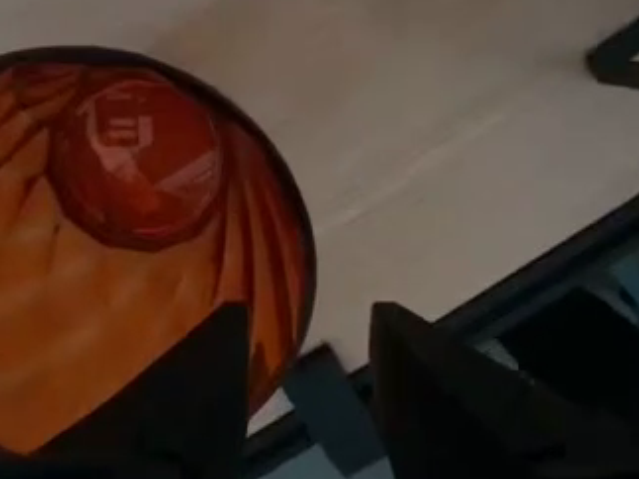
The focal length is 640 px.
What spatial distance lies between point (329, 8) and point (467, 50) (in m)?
0.052

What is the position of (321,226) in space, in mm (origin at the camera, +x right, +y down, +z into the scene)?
(0, -5, 246)

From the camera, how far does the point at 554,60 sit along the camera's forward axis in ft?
0.776

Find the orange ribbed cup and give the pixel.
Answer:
[82,250]

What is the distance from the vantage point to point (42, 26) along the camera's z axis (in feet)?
0.671

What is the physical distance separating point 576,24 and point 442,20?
4.9cm

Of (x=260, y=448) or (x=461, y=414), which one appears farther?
(x=260, y=448)

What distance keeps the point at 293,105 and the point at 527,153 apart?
0.296 feet

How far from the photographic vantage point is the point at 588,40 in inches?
9.29

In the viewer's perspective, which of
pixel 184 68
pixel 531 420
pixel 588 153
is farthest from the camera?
pixel 588 153

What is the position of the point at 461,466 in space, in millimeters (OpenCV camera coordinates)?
(15, 25, 73)

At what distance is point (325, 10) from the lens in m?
0.217

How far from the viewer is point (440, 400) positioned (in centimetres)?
7.7

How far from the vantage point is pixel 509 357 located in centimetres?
27.2

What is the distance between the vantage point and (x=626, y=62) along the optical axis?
24.0 cm

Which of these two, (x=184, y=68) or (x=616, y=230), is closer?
(x=184, y=68)

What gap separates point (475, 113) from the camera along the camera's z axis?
239 mm

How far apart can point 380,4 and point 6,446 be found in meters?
0.176
